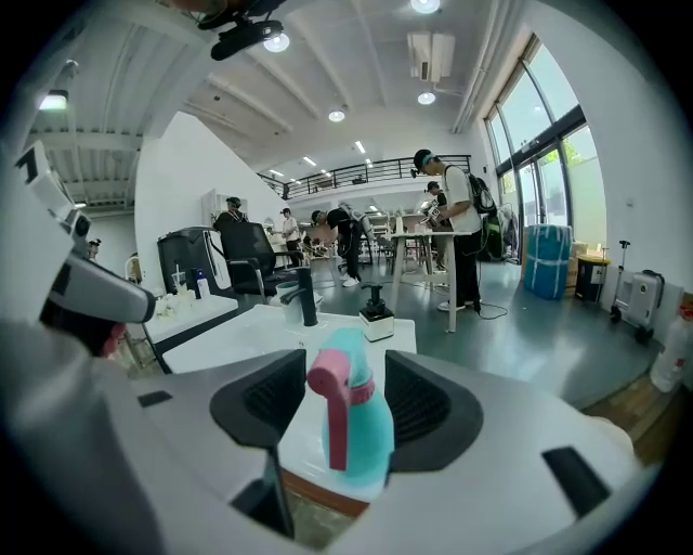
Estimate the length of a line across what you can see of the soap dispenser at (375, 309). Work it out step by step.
Physical size ≈ 13.6 cm
Opposite edges: (370, 284), (381, 338)
Size in the image = sqrt((381 - 370)^2 + (338 - 284)^2) = 55 px
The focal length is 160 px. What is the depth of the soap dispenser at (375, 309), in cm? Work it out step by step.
Distance = focal length * physical size / size in the image = 160 * 13.6 / 55 = 39.6 cm
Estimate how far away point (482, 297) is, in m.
1.580
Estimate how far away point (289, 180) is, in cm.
605.6
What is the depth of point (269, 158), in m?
5.468
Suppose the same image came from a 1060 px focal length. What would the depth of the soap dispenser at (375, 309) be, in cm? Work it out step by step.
Distance = focal length * physical size / size in the image = 1060 * 13.6 / 55 = 262.1 cm
